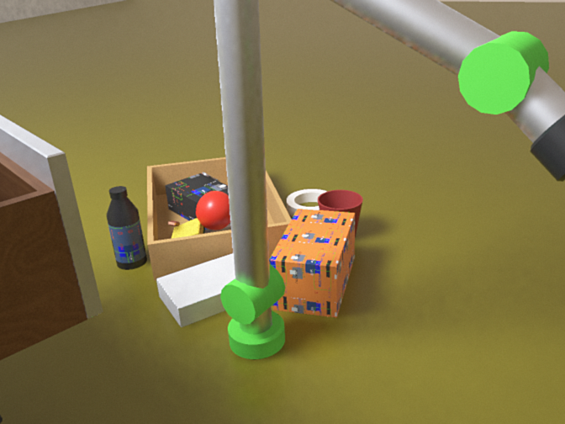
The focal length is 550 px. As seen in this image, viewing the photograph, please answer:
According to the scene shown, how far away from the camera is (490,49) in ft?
1.540

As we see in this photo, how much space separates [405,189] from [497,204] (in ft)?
0.693

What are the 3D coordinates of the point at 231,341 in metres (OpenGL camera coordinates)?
(-0.074, -0.189, -0.801)

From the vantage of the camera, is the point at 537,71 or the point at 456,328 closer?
the point at 537,71

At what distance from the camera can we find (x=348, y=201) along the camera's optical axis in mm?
1110

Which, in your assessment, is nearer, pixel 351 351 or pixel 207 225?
pixel 351 351

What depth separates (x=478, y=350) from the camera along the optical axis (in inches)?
30.91

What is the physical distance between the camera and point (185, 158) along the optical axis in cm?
154.1

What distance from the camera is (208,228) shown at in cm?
106.1

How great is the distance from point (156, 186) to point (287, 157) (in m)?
0.383

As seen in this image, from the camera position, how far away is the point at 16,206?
1.196 ft

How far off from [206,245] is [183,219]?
0.233m

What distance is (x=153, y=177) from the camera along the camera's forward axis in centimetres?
129.9

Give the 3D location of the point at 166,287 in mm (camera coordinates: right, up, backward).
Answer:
(-191, -123, -908)

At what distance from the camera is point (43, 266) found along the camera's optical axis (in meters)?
0.390

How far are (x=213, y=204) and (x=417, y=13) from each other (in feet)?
2.034
